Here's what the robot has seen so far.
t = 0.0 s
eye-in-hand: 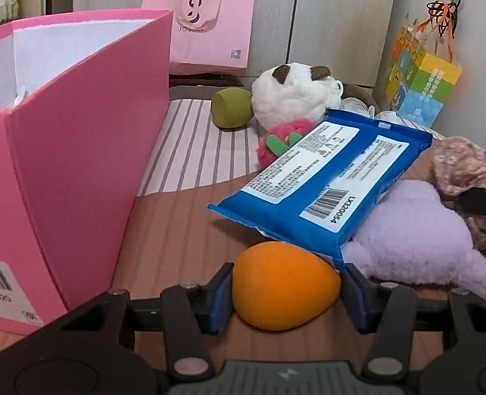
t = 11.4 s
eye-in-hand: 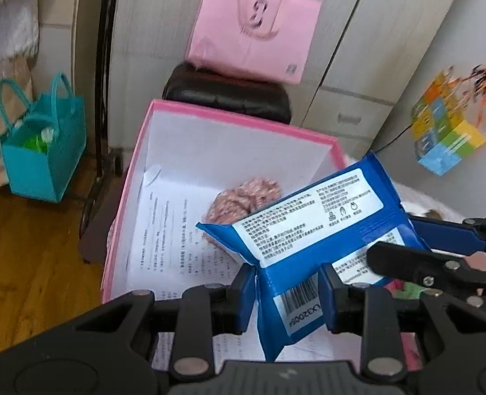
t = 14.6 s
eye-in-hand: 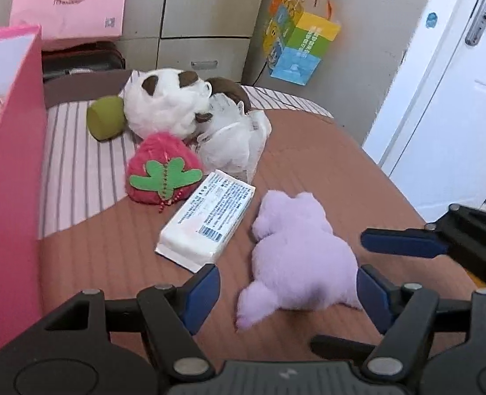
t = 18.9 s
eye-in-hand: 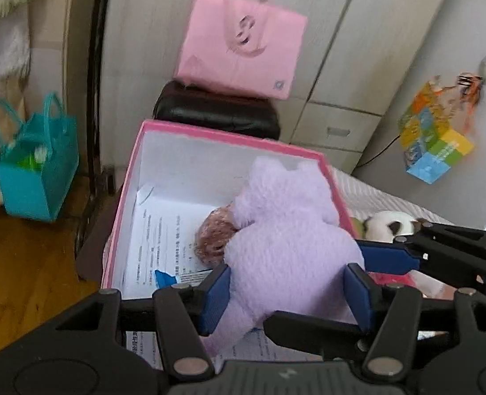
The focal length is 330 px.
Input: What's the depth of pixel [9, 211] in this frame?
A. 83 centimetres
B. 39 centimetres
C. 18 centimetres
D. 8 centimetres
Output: A
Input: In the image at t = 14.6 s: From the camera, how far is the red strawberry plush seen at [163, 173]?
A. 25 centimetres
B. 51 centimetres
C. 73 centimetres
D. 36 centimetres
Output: A
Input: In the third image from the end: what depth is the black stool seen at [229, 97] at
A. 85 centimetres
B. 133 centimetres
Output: A
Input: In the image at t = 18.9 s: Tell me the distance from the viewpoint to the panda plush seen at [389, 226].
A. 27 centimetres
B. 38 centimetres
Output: B
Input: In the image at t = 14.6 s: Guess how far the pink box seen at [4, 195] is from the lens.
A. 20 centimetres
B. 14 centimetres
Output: B
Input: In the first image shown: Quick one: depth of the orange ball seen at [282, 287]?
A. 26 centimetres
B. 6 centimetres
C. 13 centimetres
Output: C
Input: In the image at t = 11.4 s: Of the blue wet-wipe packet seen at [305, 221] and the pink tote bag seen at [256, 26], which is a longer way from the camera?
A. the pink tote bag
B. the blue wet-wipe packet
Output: A
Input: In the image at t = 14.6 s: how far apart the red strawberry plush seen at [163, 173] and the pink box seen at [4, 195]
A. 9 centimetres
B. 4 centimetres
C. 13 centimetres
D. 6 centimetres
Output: C
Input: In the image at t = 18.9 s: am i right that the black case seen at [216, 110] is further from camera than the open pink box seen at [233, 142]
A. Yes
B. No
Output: A
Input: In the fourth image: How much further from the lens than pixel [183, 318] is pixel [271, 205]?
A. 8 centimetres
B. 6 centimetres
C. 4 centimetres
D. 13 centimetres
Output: A
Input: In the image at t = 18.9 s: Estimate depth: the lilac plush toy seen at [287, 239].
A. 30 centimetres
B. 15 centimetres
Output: B
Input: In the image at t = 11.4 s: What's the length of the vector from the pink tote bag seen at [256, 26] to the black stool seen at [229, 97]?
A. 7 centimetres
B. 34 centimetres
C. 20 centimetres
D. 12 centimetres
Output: C
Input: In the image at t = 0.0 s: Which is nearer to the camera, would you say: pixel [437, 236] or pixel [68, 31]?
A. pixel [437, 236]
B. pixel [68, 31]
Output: A
